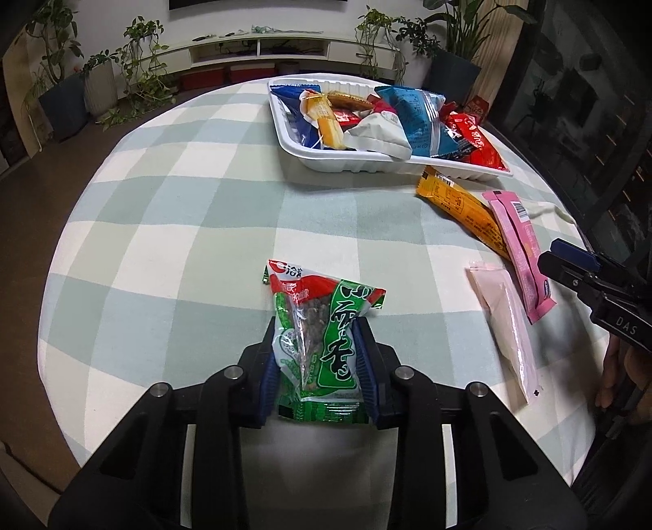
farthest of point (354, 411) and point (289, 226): point (289, 226)
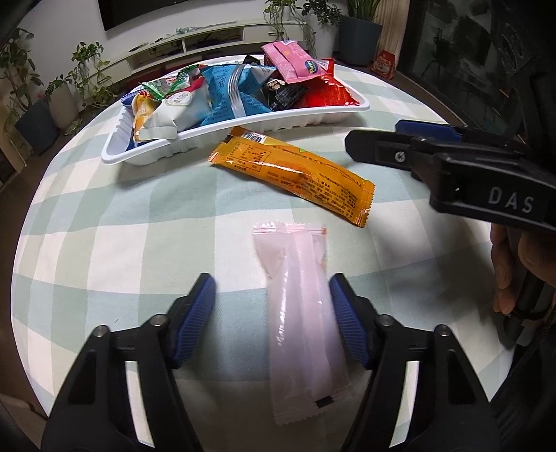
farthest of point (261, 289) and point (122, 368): point (261, 289)
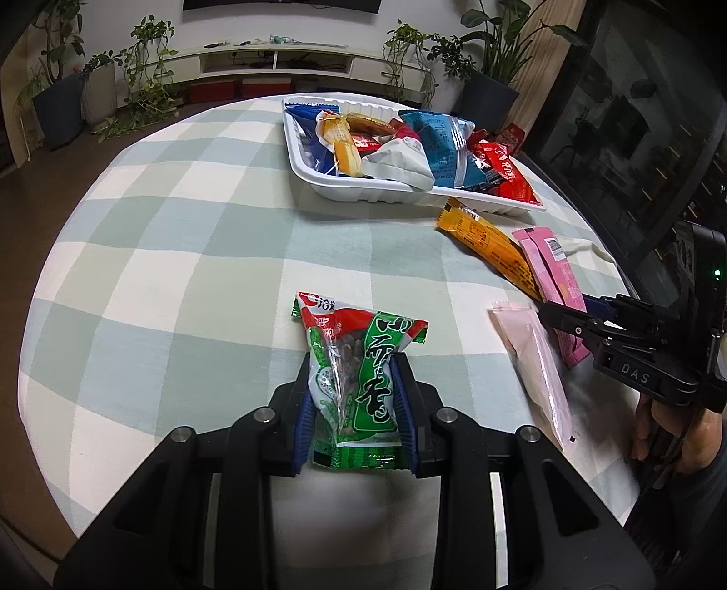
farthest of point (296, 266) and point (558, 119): point (558, 119)
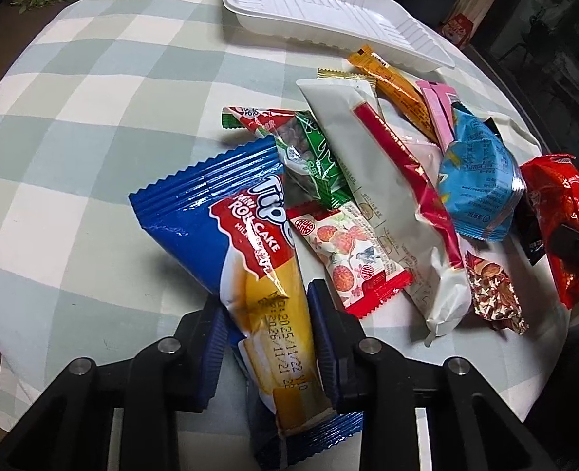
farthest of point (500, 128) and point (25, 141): point (500, 128)
